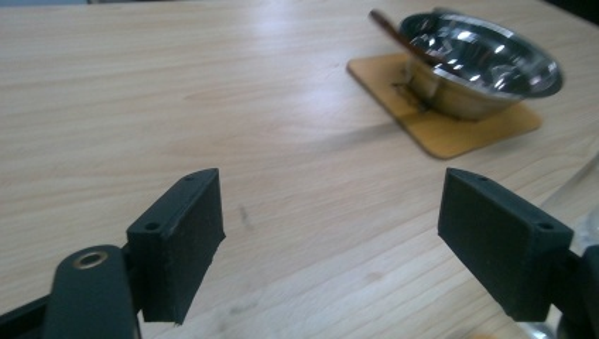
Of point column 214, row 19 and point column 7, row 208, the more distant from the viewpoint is point column 214, row 19.
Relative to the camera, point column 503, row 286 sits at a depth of 74 mm.
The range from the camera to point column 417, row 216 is 196 mm.
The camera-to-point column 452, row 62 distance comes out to 302 mm.
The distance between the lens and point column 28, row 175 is 177 mm.
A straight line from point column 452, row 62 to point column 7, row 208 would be 361 mm long.
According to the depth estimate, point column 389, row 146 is 236 mm from the camera.
